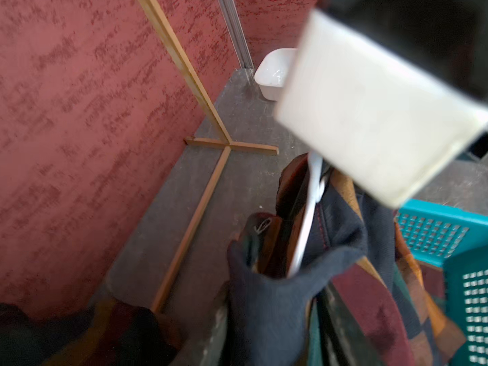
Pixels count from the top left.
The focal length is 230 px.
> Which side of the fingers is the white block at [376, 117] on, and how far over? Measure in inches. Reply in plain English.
The horizontal offset in the image from the tool tip to the white block at [376, 117] is 0.6 in right.
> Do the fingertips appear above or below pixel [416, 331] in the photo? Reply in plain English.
The fingertips appear above pixel [416, 331] in the photo.
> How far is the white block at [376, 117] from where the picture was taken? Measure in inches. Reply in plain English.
From the viewpoint of this photo, the white block at [376, 117] is 1.4 in away.
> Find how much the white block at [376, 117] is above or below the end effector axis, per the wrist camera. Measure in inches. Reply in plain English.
In the eye-in-hand camera, the up/down gap between the gripper's aim and the white block at [376, 117] is 3.0 in up.
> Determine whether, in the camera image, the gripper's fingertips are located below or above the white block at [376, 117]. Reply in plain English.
In the camera image, the gripper's fingertips are below the white block at [376, 117].
